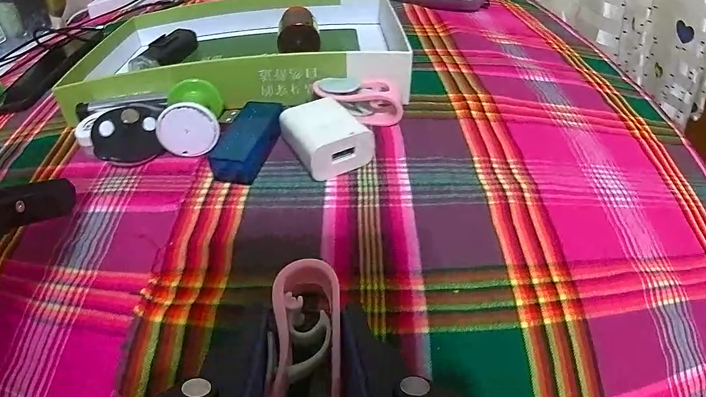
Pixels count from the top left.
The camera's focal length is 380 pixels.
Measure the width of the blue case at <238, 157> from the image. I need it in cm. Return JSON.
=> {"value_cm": 2.5}
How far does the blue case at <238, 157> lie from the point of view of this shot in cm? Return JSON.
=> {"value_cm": 17.4}
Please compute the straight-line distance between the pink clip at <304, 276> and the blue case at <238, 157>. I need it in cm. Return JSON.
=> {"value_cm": 7.5}
